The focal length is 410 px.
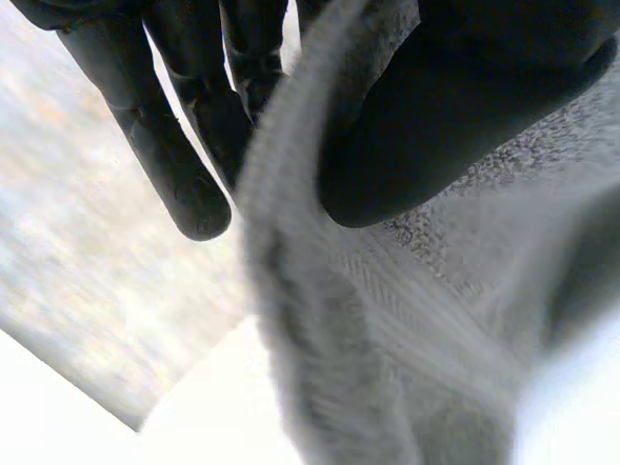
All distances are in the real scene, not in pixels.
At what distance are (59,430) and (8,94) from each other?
0.458m

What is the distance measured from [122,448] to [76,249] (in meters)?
0.303

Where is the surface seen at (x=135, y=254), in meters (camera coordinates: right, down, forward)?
(-0.271, 0.034, 0.641)

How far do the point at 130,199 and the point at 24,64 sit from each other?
0.223 metres

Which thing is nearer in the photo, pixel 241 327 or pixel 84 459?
pixel 84 459

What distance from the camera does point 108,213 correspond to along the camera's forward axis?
0.622 m

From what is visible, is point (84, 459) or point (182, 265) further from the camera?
point (182, 265)

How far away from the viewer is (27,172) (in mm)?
583

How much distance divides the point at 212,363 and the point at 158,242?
0.713ft

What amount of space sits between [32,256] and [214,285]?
0.267 meters

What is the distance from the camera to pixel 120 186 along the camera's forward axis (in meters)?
0.621

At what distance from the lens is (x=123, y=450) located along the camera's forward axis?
1.976 ft

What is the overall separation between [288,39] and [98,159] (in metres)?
0.345

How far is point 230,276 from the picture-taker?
0.690 m

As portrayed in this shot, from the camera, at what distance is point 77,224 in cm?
61.2

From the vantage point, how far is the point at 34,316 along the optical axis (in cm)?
61.3

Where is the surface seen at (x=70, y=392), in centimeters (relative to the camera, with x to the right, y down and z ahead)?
(-35.6, 23.8, 60.9)

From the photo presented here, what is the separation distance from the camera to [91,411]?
2.021 ft

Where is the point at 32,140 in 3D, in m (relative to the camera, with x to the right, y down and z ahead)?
(-0.391, -0.130, 0.579)

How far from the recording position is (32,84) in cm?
56.8
